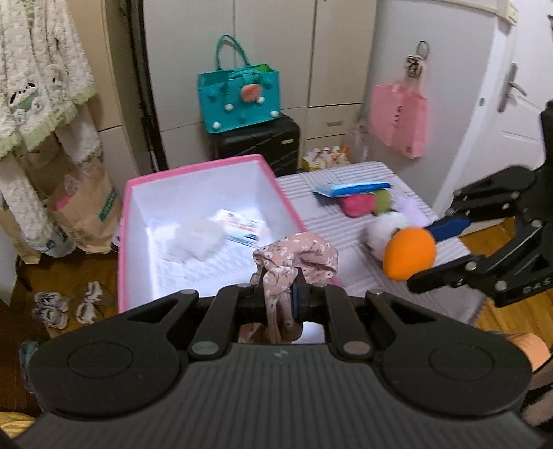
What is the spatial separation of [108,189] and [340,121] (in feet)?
4.00

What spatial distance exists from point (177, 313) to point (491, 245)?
1.86m

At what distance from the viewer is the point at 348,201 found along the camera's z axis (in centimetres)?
44.1

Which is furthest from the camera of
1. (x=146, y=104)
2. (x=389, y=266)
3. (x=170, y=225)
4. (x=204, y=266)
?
(x=146, y=104)

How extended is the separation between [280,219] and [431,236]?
0.680 feet

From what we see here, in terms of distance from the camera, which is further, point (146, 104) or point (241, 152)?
point (146, 104)

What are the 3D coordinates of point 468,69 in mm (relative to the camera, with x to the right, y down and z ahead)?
(676, -512, 622)

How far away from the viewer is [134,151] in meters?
1.10

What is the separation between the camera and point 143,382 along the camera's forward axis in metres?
0.04

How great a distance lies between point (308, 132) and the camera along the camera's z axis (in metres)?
1.30

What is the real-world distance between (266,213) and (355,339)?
34.2 centimetres

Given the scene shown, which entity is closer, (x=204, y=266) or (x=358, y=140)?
(x=204, y=266)

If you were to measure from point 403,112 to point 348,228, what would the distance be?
0.80 metres

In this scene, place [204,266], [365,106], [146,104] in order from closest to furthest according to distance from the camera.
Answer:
[204,266], [146,104], [365,106]

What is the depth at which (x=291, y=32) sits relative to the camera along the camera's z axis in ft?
2.93

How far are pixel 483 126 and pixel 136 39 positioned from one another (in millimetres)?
1491

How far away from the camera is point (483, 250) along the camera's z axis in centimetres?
123.1

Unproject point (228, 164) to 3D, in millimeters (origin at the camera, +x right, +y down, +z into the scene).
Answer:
(-75, -72, 374)

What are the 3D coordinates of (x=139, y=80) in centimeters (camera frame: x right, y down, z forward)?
(-66.8, -63.5, 98.3)

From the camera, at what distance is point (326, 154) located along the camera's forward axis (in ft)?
4.57

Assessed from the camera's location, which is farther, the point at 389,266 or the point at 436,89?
the point at 436,89

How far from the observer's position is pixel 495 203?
0.15m

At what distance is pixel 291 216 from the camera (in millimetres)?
305
